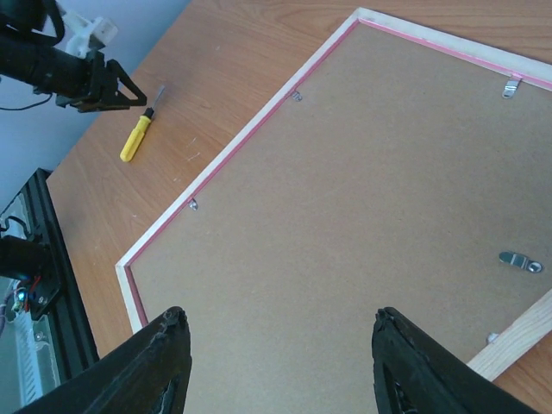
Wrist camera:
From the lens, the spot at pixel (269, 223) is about 350 millimeters away.
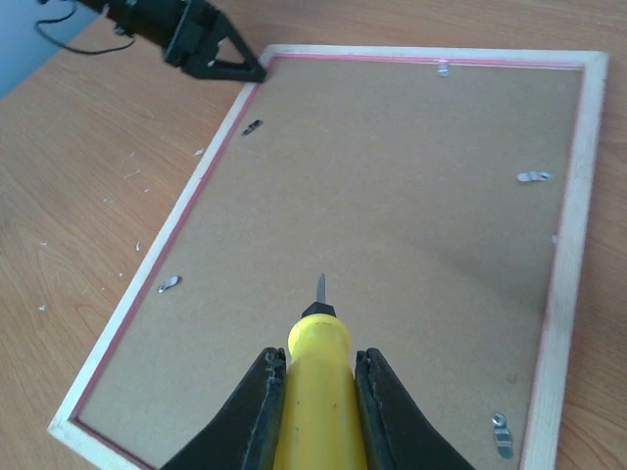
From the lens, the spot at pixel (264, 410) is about 63 millimeters away.
